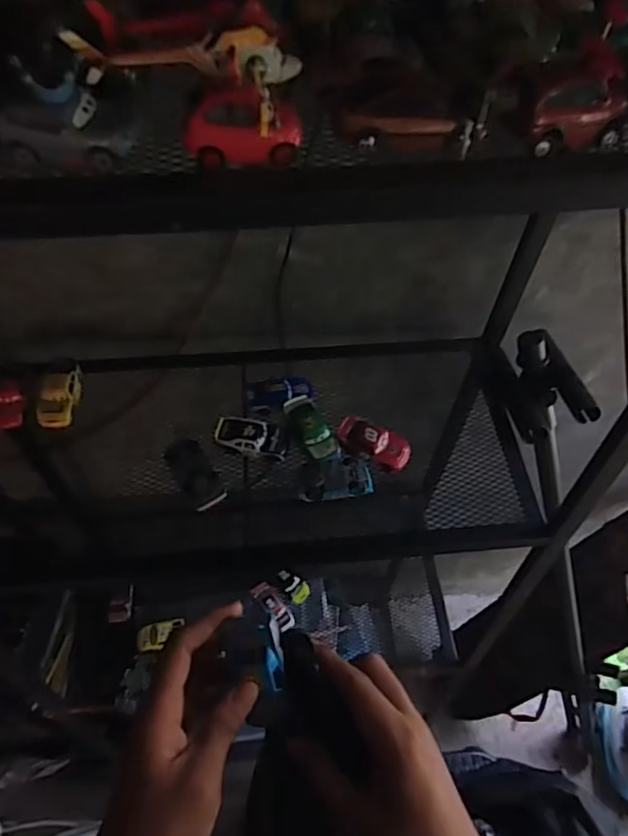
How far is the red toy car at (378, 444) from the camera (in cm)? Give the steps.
Edges: (338, 426), (409, 461)
True size ~ 7.7 cm
Size in pixels = sqrt((409 - 338)**2 + (461 - 426)**2) = 79 px
Focal length ~ 570 px
Distance = focal length * true size / size in pixels = 570 * 7.7 / 79 = 55.6 cm
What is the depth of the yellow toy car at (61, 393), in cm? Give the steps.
Edges: (59, 370), (59, 430)
True size ~ 6.0 cm
Size in pixels = 430 - 370 = 60 px
Distance = focal length * true size / size in pixels = 570 * 6.0 / 60 = 57.0 cm
